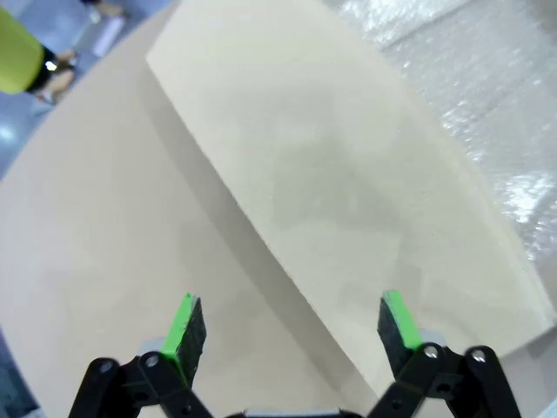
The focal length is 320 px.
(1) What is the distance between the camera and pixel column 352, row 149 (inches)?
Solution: 6.4 inches
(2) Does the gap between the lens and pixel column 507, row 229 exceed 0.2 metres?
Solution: no
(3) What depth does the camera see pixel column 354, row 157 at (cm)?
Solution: 16.2 centimetres
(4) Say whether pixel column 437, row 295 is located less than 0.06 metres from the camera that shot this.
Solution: no
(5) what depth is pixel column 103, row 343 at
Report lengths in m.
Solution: 0.268 metres
